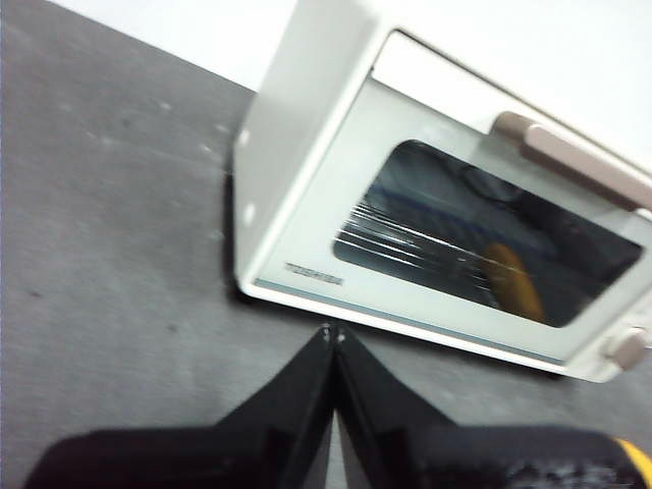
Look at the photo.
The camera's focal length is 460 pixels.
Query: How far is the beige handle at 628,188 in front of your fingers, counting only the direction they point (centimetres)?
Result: Roughly 15.3 cm.
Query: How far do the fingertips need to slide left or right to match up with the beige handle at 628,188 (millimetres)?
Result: 165 mm to the right.
